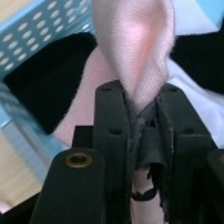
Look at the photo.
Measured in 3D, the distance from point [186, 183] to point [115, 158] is 0.7 in.
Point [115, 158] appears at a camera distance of 3.1 in.
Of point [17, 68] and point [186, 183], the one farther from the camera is point [17, 68].
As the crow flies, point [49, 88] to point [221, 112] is 6.3 in.
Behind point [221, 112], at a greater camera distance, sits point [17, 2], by 2.0 in.
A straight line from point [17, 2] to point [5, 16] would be 0.8 in long.
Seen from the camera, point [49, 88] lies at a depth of 12.6 in.
